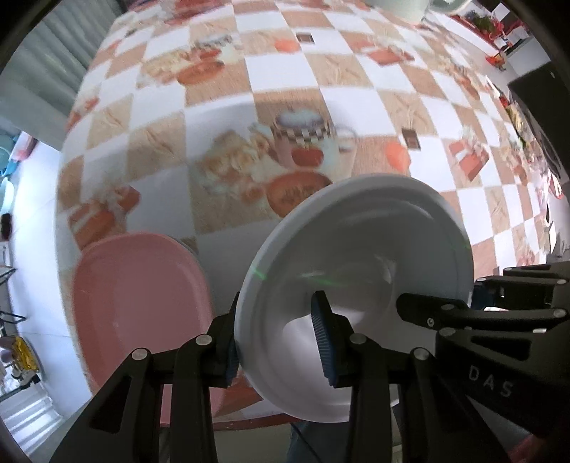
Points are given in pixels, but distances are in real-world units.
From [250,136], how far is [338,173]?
3.04 inches

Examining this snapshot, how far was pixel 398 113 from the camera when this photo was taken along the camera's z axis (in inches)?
6.74

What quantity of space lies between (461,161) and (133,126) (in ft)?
1.130

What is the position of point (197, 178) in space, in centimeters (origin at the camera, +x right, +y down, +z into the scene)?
(-6.7, -5.0, 16.0)

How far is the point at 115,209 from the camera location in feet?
0.506

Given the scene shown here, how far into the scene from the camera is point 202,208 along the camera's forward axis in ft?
0.524

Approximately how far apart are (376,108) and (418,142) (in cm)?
5.4

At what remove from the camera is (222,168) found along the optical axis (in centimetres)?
16.2

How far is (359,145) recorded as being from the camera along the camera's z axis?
16.8 cm

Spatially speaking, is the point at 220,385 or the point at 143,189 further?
the point at 143,189

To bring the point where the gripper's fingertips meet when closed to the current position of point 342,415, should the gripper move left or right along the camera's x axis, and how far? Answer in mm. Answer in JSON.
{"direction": "right", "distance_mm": 35}

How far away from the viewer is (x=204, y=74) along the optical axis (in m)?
0.164

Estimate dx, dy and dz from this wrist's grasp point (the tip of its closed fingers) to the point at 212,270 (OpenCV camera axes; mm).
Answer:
(-52, -13, 28)

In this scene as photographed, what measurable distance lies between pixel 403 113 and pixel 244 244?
202 mm

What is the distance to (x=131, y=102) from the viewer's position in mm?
159

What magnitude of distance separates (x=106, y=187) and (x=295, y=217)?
18.7 cm

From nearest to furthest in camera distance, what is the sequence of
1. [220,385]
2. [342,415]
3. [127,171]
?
1. [220,385]
2. [342,415]
3. [127,171]

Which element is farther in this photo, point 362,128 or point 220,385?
point 362,128

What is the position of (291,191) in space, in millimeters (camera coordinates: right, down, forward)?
(7, -37, 164)

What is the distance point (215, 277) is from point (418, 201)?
0.470ft

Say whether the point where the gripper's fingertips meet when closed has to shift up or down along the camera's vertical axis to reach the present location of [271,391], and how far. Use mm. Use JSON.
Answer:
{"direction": "down", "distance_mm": 42}

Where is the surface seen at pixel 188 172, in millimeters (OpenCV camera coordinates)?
(-75, -55, 160)

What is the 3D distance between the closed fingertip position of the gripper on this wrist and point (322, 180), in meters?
0.095

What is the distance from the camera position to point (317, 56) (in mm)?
167

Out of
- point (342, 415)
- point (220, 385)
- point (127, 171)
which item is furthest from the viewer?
point (127, 171)

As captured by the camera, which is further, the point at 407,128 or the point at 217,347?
the point at 407,128

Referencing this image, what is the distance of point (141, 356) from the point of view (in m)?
0.065
